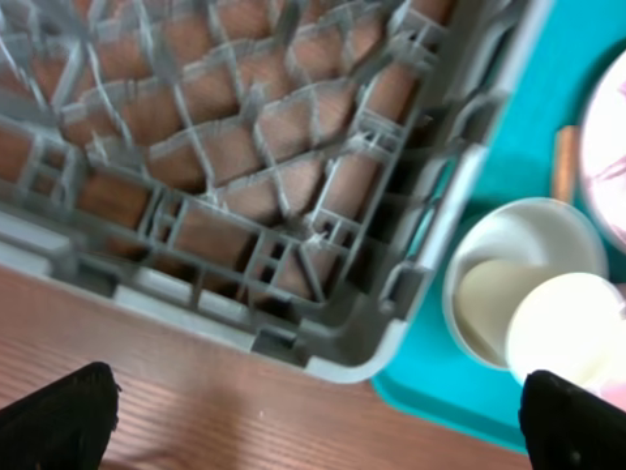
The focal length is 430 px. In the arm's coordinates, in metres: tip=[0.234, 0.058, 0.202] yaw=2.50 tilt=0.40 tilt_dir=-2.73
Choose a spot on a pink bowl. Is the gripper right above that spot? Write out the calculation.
Pink bowl: pixel (622, 131)
Going straight down, the gripper lands at: (260, 255)
Gap right in the picture ≈ 0.283 m
Gap up in the picture ≈ 0.093 m
Picture right, in the arm's axes = (cos(yaw), sin(yaw)) = (cos(2.50), sin(2.50)) = (-0.801, 0.598)
Picture up, in the arm's axes = (-sin(yaw), cos(yaw)) = (-0.598, -0.801)
Move = gap right × picture right + gap up × picture up = 0.283 × (-0.801, 0.598) + 0.093 × (-0.598, -0.801) = (-0.282, 0.095) m
Target = tip + move = (0.234, 0.058) + (-0.282, 0.095) = (-0.048, 0.153) m
Length of the move = √((-0.282)² + 0.095²) = 0.298 m
Lined up (within 0.02 m)? 0.298 ≥ 0.02, so no
